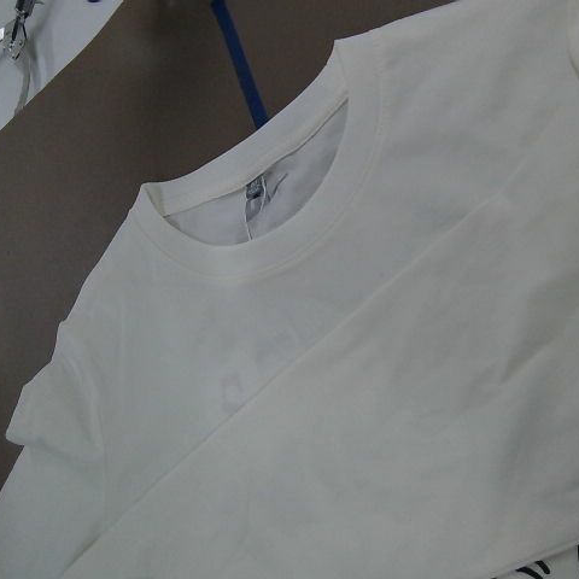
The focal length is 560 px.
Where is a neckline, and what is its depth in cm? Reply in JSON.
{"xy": [350, 79], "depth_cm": 32.8}
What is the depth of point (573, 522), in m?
0.245
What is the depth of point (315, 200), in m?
0.333
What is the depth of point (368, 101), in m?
0.321
